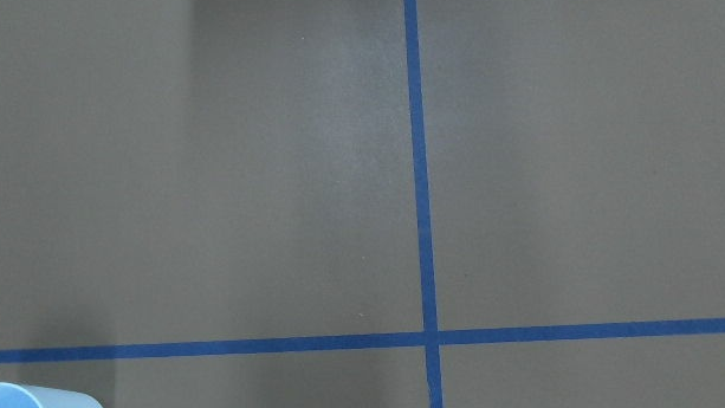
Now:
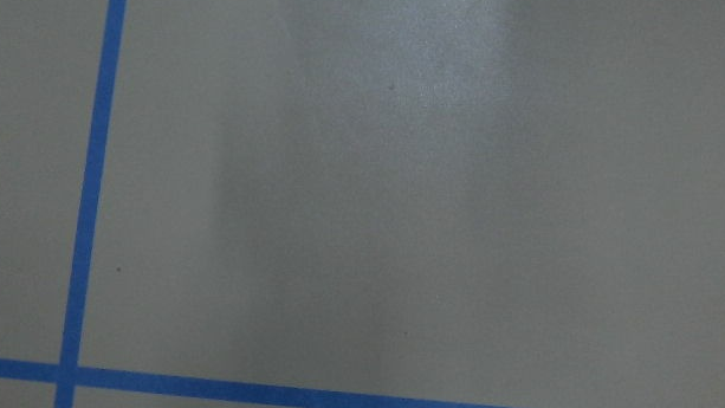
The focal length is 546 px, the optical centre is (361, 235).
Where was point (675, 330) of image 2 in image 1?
[303, 276]
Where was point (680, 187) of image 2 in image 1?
[300, 183]
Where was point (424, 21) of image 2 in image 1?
[136, 104]
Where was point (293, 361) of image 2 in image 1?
[60, 330]
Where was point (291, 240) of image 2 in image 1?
[57, 252]
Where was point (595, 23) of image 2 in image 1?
[241, 89]
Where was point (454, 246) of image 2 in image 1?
[159, 241]
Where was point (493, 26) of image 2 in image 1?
[179, 101]
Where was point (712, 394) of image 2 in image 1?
[330, 315]
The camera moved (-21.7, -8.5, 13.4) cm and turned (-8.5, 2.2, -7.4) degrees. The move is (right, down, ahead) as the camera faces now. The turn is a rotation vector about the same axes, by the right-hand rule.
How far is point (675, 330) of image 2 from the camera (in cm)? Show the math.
In image 1: (303, 276)
Lens distortion: small
Without the rotation = (303, 276) rotated by (8.5, -2.2, 7.4) degrees = (282, 186)
Disparity in x = 282 − 675 = -393 px
Pixels from centre = 282 − 361 = -79 px
Depth = (focal length × move right − pixels from centre × move ahead) / disparity = (546 × (-21.7) − (-79) × 13.4) / (-393) = (-11848.2 − (-1058.6)) / (-393) = -10789.6 / (-393) = 27.5 cm
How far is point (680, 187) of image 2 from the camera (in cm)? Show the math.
In image 1: (300, 183)
Lens distortion: small
Without the rotation = (300, 183) rotated by (8.5, -2.2, 7.4) degrees = (290, 90)
Disparity in x = 290 − 680 = -390 px
Pixels from centre = 290 − 361 = -71 px
Depth = (focal length × move right − pixels from centre × move ahead) / disparity = (546 × (-21.7) − (-71) × 13.4) / (-390) = (-11848.2 − (-951.4)) / (-390) = -10896.8 / (-390) = 27.9 cm
